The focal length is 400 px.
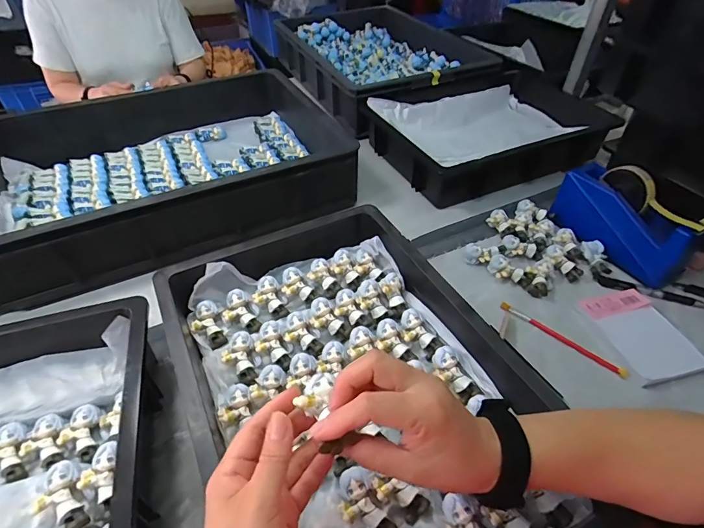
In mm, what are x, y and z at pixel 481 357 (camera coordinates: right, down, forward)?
(141, 103, 438)

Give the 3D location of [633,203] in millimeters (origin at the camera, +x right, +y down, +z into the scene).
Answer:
(384, -83, 545)

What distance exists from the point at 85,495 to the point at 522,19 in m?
1.303

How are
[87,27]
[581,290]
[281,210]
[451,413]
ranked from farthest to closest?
[87,27] → [281,210] → [581,290] → [451,413]

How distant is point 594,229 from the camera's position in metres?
0.600

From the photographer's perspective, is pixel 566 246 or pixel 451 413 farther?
pixel 566 246

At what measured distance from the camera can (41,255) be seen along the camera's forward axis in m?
0.525

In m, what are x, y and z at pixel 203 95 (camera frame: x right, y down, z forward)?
(-0.307, -0.349, 0.827)

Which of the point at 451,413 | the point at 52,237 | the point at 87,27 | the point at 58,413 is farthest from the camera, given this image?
the point at 87,27

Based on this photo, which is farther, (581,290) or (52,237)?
(581,290)

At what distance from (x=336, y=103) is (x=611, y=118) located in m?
0.556

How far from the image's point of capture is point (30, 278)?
1.755 ft

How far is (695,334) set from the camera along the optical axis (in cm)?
49.2

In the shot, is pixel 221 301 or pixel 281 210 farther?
pixel 281 210

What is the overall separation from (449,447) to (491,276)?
38.5 cm

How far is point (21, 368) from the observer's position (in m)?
0.443

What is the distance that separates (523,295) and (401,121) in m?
0.466

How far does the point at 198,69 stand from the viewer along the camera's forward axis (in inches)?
46.28

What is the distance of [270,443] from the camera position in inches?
10.24

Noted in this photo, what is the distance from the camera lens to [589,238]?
0.611 meters

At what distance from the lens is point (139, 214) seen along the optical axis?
1.826 ft

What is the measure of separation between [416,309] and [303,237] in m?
0.209

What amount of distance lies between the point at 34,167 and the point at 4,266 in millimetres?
344
